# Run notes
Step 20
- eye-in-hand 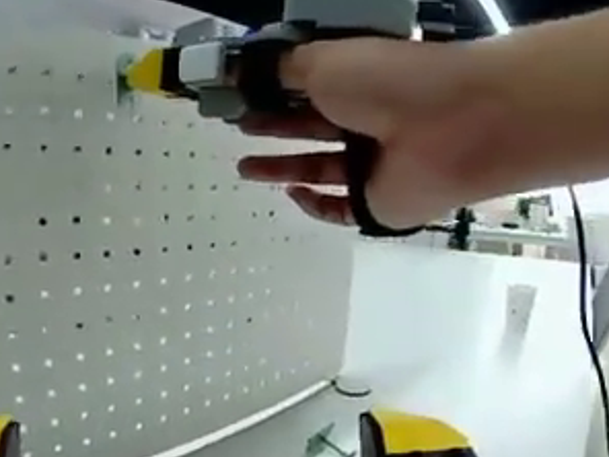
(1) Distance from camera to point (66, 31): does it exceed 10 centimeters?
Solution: Yes
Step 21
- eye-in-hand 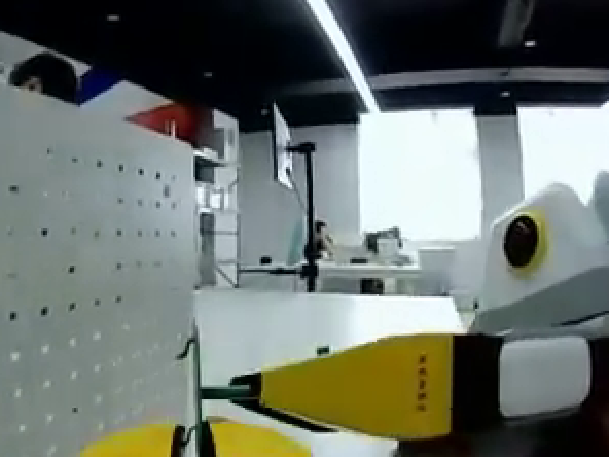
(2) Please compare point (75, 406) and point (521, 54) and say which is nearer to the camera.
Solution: point (75, 406)
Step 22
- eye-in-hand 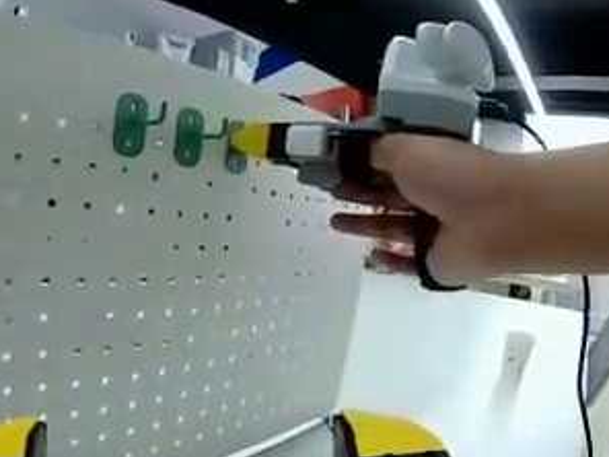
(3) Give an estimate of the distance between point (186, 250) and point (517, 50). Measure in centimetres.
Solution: 394.8
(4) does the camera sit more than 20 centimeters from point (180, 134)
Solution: Yes
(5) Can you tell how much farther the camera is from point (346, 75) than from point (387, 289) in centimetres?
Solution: 283.9
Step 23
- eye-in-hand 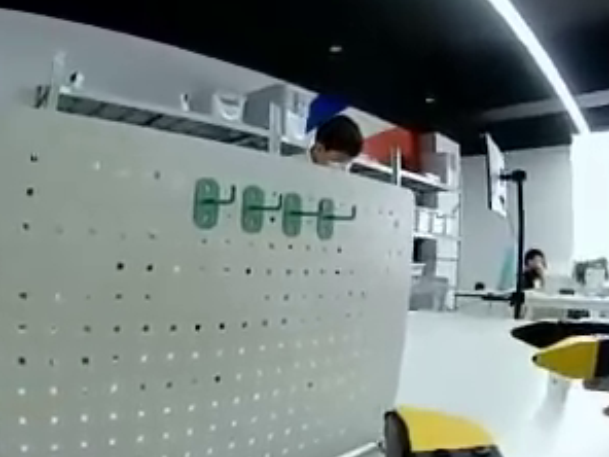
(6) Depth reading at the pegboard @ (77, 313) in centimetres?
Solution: 29.5
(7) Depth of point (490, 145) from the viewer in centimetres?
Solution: 208.0
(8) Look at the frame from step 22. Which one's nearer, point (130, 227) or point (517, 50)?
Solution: point (130, 227)
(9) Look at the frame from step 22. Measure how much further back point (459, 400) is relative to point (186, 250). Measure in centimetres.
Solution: 33.3
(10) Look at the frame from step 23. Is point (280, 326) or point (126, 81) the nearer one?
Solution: point (280, 326)
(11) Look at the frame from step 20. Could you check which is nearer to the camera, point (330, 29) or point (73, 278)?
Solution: point (330, 29)
